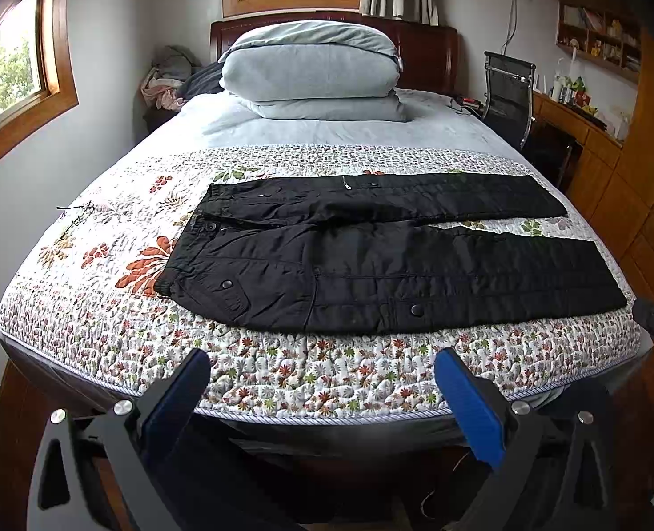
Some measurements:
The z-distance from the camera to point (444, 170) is 72.6 cm.
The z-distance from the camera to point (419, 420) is 28.9 cm.
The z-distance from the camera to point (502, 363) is 31.9 cm.
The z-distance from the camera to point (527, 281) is 40.1 cm.
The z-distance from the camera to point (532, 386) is 29.5 cm.
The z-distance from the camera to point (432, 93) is 161.1 cm.
